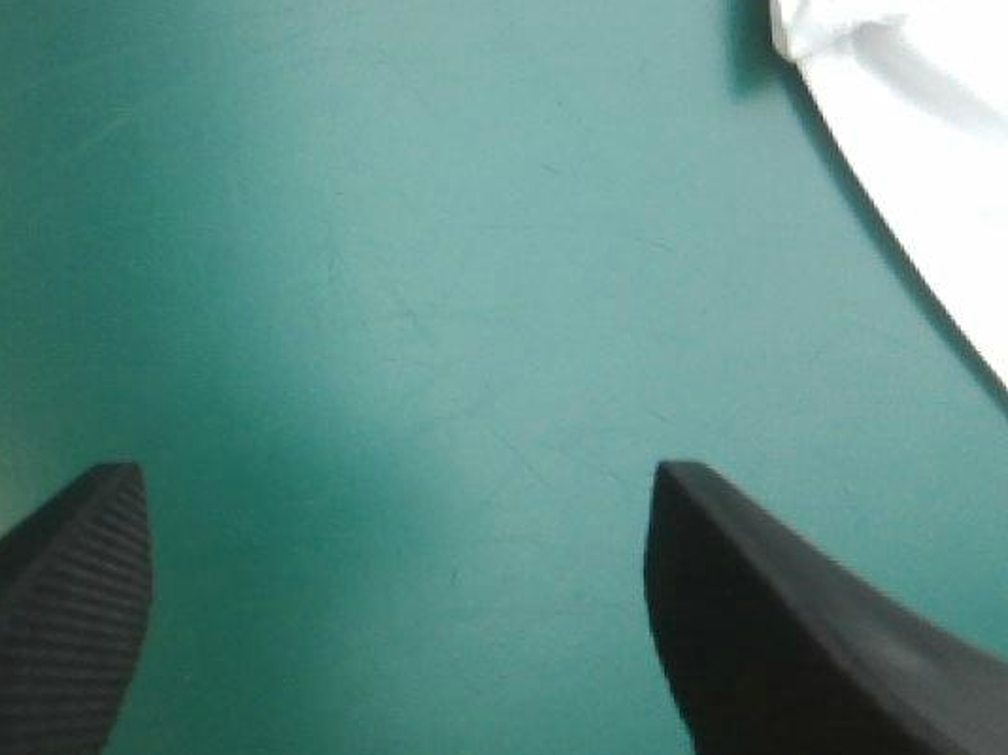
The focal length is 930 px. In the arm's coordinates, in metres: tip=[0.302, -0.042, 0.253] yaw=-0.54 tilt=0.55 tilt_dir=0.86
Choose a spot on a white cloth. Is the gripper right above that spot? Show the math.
White cloth: pixel (888, 2)
Going straight down, the gripper lands at: (350, 481)
Offset right in the picture ≈ 0.174 m
Offset up in the picture ≈ 0.147 m
Picture right, in the arm's axes = (cos(yaw), sin(yaw)) = (cos(-0.54), sin(-0.54)) = (0.858, -0.514)
Picture up, in the arm's axes = (-sin(yaw), cos(yaw)) = (0.514, 0.858)
Move = offset right · picture right + offset up · picture up = 0.174 · (0.858, -0.514) + 0.147 · (0.514, 0.858) = (0.225, 0.037) m
New position = tip + move = (0.302, -0.042) + (0.225, 0.037) = (0.527, -0.005) m
Length of the move = √(0.225² + 0.037²) = 0.228 m
Lined up (within 0.02 m)? 0.228 ≥ 0.02, so no
